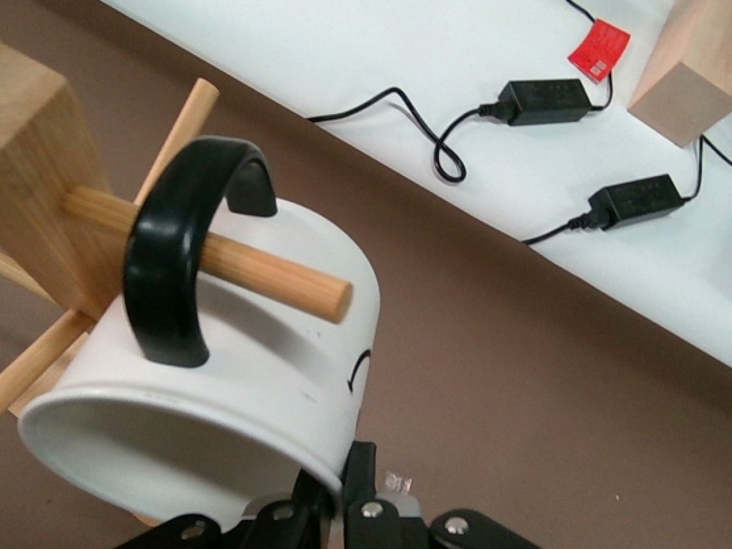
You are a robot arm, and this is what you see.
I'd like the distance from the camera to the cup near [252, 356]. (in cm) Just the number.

13

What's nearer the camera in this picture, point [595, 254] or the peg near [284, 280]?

peg near [284, 280]

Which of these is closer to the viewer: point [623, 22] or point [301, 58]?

point [301, 58]

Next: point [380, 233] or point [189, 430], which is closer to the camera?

point [189, 430]

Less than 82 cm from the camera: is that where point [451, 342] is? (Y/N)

Y

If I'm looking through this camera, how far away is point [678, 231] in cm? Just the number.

62

